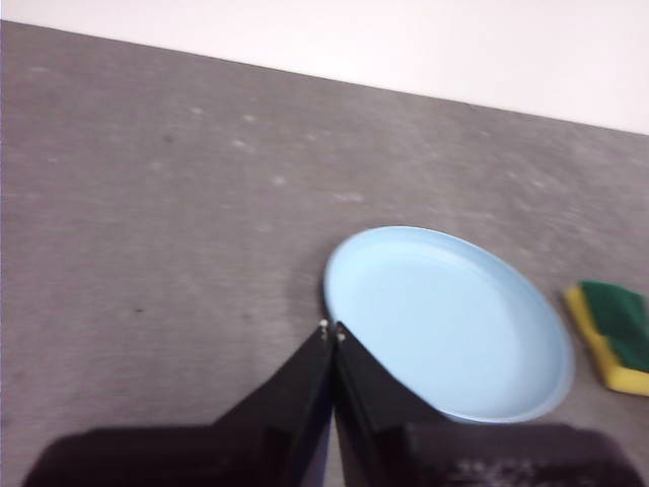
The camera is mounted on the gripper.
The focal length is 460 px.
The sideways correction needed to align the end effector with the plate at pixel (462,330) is eleven centimetres to the right.
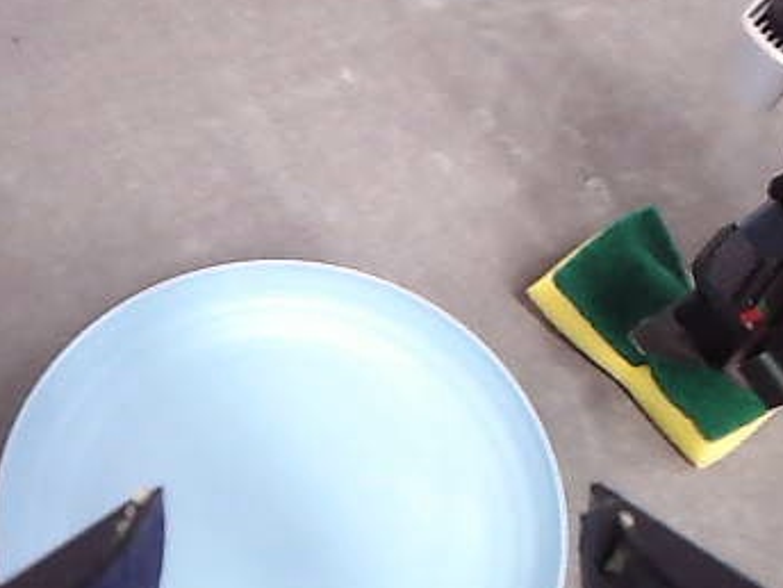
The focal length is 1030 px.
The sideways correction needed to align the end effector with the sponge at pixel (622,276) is eleven centimetres to the right.
